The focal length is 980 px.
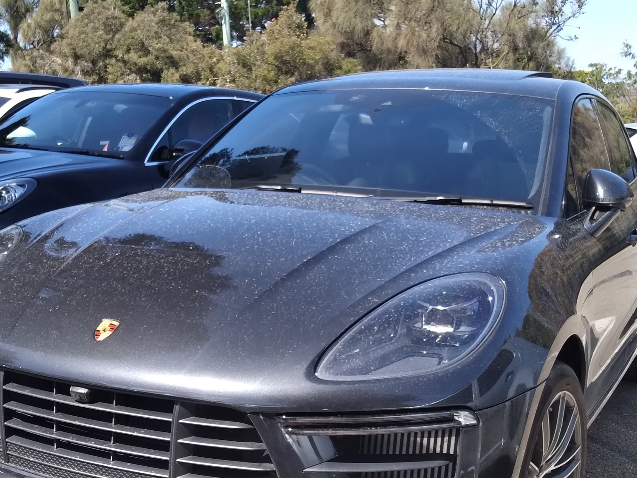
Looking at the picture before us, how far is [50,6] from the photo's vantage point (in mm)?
53399

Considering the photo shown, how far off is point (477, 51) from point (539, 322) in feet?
142

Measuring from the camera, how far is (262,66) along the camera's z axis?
40.9m

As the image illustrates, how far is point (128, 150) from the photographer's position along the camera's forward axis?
660cm

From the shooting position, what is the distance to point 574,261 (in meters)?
3.49

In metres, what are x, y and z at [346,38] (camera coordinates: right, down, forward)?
(1.34, -9.61, 47.92)

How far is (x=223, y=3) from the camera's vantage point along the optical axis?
145 ft

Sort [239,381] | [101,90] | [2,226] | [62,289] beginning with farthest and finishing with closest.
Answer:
[101,90]
[2,226]
[62,289]
[239,381]

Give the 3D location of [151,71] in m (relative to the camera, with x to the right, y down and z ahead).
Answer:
(-7.28, -7.27, 43.14)

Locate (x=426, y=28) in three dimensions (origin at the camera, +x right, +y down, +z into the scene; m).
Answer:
(4.78, -9.32, 44.55)

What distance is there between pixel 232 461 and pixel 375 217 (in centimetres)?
124

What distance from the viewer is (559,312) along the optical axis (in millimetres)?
3122

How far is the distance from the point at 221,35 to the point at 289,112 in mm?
57576

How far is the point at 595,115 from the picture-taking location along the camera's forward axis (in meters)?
4.85

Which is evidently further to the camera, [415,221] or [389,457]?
[415,221]

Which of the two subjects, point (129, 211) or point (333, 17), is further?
point (333, 17)

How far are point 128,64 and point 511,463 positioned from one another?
140 ft

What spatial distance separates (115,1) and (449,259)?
4623cm

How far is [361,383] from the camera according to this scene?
254cm

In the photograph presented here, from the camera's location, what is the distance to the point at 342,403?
2499 mm

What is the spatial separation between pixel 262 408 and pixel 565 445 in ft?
4.01

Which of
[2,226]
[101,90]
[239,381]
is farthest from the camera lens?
[101,90]

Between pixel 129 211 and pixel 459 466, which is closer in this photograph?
pixel 459 466
